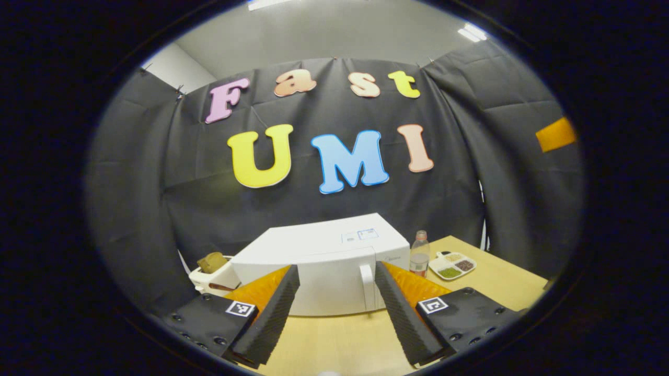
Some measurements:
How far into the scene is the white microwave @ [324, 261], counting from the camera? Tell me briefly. Looks like 32.4 cm.
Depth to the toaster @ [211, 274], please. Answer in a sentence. That's 39.3 cm.
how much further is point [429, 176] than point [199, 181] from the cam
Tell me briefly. Close to 20.2 cm.
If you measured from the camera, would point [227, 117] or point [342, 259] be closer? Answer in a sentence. Point [342, 259] sits closer.
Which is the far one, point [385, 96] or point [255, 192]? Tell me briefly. Farther: point [385, 96]
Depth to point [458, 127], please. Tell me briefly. Depth: 89.9 cm.
